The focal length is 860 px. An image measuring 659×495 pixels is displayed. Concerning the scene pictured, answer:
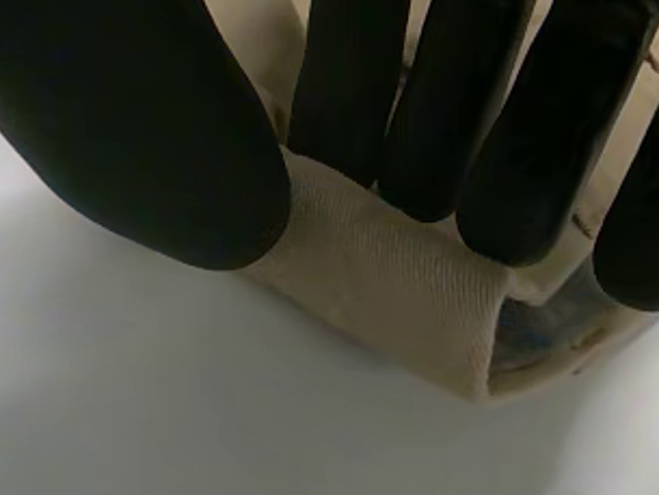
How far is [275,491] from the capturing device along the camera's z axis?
11.2 centimetres

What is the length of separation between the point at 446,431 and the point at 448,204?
0.036m

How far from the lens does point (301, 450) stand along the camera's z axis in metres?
0.117

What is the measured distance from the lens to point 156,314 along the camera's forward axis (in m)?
0.125

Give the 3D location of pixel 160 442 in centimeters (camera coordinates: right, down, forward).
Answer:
(-2.2, 2.5, 11.2)

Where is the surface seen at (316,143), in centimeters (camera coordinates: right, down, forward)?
(-0.2, -1.7, 14.5)

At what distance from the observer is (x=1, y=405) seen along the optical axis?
4.28 inches

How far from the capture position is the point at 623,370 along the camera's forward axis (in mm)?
152

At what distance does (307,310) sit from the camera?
134 mm

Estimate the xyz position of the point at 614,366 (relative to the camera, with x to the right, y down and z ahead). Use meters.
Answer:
(0.052, 0.022, 0.152)

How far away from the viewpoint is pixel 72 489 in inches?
4.11

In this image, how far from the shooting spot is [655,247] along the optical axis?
11.0 centimetres

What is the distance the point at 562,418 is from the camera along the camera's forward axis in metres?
0.137
